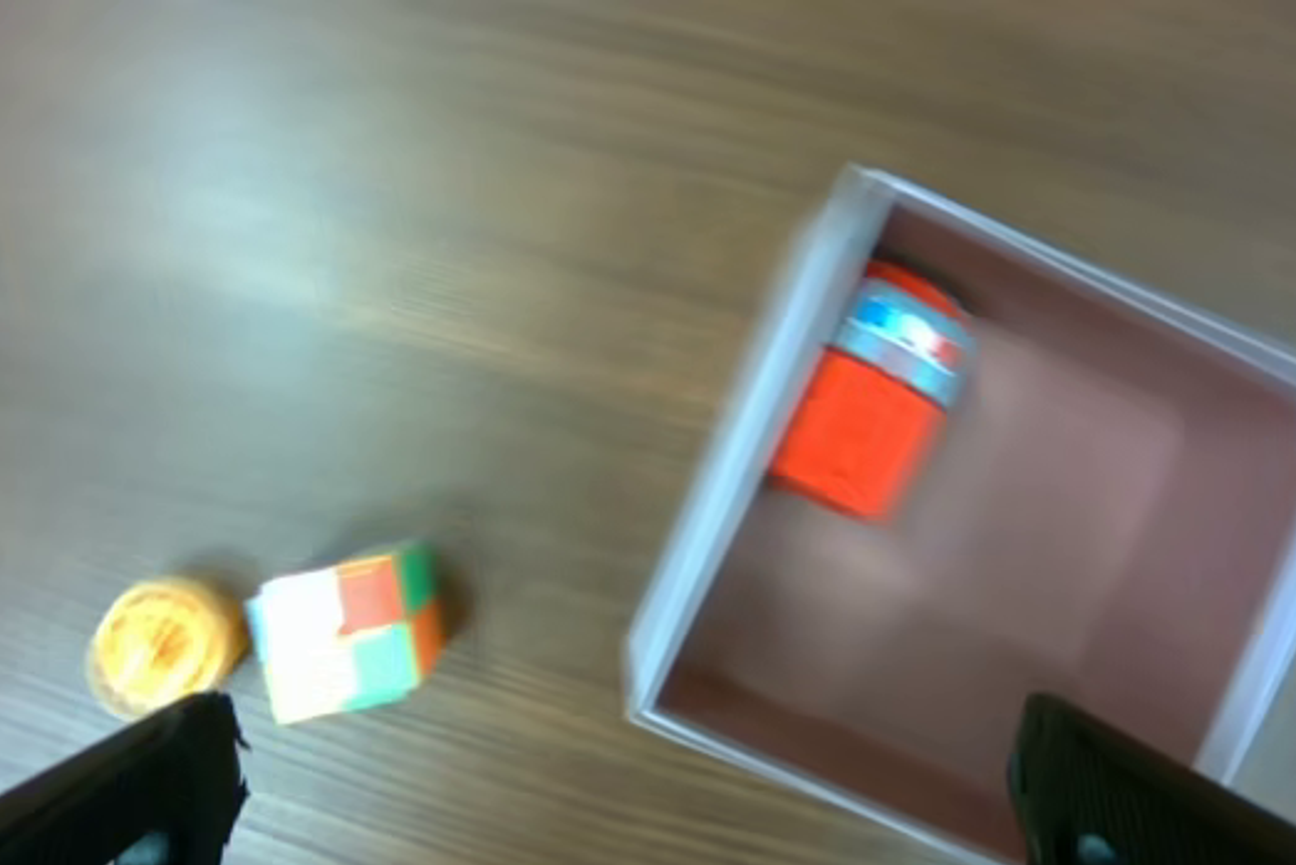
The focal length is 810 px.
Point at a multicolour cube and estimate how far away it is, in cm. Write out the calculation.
Pixel: (345, 620)
Edges: (257, 658), (440, 612)
Size in the image = sqrt((440 - 257)^2 + (658 - 612)^2) = 189 px
Physical size ≈ 6.8 cm
Distance = focal length * physical size / size in the image = 810 * 6.8 / 189 = 29.1 cm
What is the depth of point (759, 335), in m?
0.34
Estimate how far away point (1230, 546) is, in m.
0.28
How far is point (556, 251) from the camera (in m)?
0.34
